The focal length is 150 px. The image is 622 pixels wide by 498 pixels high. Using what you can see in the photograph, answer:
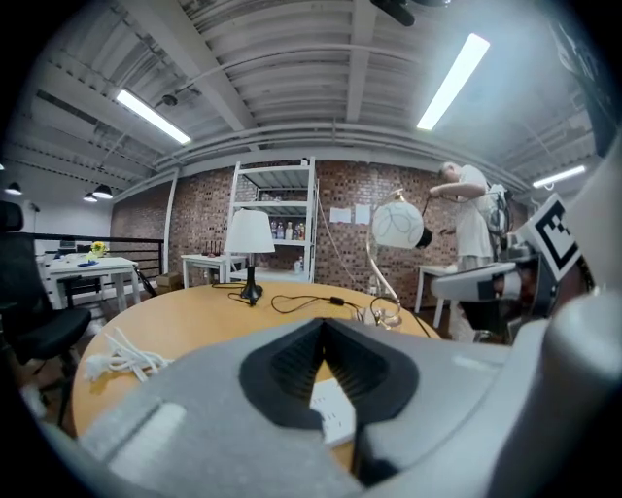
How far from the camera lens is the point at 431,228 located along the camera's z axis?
1827 millimetres

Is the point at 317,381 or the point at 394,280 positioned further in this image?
the point at 394,280

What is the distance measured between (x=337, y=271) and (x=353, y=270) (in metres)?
0.213

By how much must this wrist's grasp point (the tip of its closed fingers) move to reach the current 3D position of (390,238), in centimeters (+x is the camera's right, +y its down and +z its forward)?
(16.5, -7.1, 20.3)

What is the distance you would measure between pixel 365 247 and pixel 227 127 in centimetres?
283.3

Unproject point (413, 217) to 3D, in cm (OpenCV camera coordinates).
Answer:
(21.6, -6.4, 28.3)

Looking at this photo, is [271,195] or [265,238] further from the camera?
[271,195]

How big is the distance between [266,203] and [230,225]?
19.17 inches

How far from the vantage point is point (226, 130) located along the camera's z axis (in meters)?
1.784

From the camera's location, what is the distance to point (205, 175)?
2.131 meters

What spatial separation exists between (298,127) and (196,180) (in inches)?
83.87

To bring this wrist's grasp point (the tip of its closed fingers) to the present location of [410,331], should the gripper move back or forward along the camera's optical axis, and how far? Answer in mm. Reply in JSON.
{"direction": "forward", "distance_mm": 224}

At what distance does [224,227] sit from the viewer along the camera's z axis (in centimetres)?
205.7

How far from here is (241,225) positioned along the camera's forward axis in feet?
1.652

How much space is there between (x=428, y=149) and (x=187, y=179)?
4.125 meters

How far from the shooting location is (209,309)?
395 mm

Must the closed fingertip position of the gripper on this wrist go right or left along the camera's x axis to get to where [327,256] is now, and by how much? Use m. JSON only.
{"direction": "right", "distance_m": 0.152}

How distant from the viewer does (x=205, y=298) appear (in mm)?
477

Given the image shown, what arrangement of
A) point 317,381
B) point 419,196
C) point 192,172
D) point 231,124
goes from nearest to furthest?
point 317,381, point 231,124, point 419,196, point 192,172

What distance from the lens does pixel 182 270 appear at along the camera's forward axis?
6.992 ft

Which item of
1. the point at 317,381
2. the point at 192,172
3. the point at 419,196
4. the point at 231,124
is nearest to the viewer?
the point at 317,381

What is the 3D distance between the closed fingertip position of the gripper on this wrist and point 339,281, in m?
1.911

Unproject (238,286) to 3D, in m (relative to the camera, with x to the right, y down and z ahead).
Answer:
(-0.393, 0.207, 0.681)

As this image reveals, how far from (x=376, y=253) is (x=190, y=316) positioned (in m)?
1.960

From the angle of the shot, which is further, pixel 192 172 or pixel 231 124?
pixel 192 172

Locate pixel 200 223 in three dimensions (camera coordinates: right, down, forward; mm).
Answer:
(-1979, -398, 2118)

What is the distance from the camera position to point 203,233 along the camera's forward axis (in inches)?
83.01
